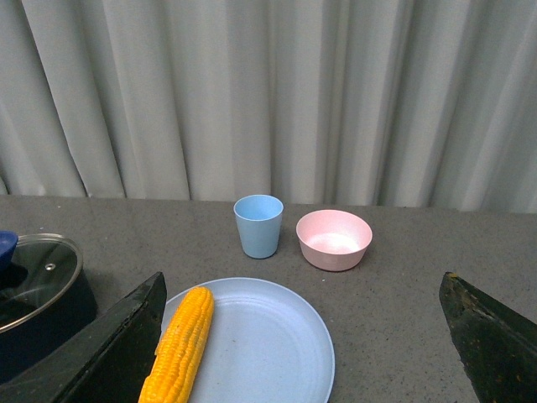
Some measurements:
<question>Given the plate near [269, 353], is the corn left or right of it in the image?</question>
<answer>Left.</answer>
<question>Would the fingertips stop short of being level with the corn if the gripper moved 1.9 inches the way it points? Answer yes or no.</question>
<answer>Yes.</answer>
